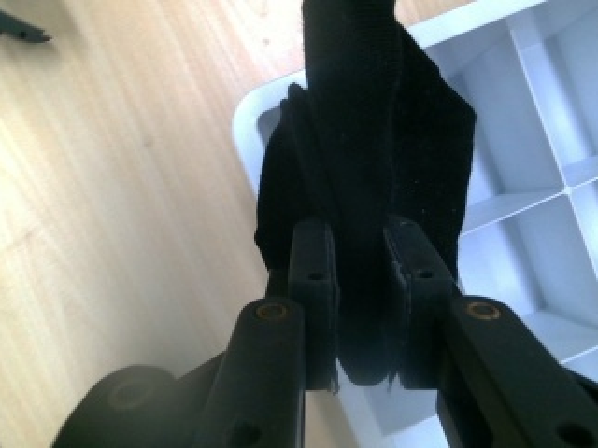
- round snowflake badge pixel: no round snowflake badge in view
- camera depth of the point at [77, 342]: 23 cm
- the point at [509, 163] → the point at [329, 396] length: 17 cm
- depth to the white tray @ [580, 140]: 22 cm
